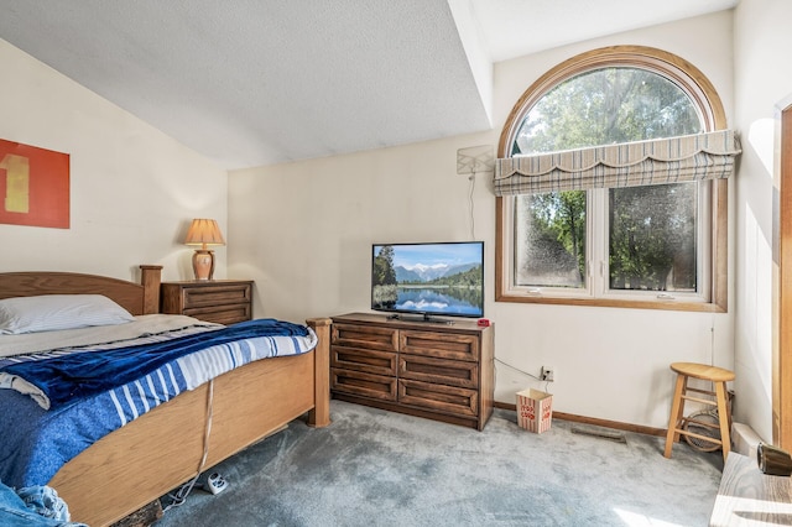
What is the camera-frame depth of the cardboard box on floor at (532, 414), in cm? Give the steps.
Edge pixels: (534, 388), (534, 433)
Physical span parallel to the image plane ≈ 30.6 cm
Apparent span = 433 - 388 = 45 px
Focal length ≈ 370 px
Distance = focal length × physical span / apparent span = 370 × 30.6 / 45 = 251.6 cm
